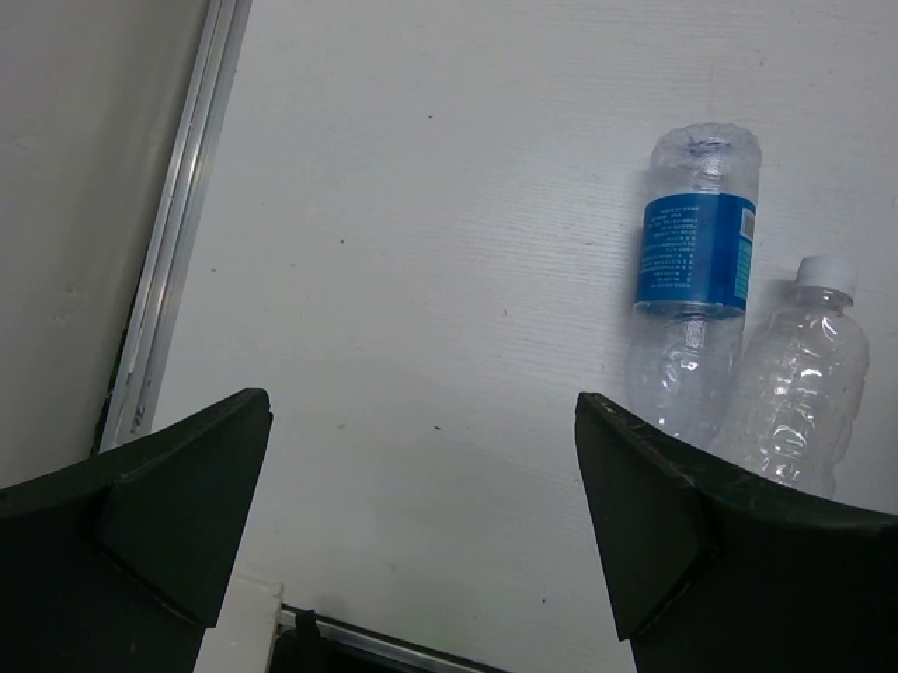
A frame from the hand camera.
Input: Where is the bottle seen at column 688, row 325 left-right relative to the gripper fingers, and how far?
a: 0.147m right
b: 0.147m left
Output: a: 0.147m right
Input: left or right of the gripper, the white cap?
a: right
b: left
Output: a: right
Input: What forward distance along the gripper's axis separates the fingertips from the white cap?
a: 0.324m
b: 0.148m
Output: b: 0.148m
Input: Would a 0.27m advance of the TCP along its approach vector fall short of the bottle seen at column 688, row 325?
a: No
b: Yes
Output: a: No
